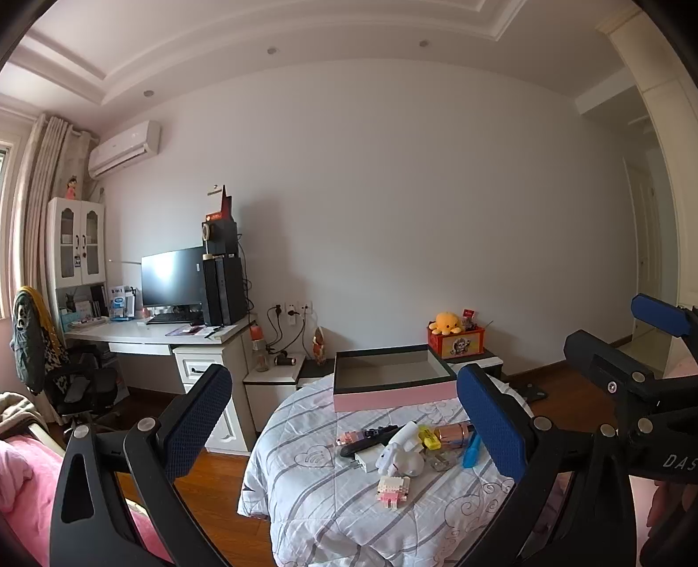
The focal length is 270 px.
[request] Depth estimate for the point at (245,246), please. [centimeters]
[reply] 165.1 cm
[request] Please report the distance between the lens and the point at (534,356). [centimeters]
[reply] 175.2 cm
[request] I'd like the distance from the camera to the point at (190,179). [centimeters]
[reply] 161.9 cm
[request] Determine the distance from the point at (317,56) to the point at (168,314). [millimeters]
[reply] 2168 mm
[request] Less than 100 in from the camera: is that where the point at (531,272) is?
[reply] yes
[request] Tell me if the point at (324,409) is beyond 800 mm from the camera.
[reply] no
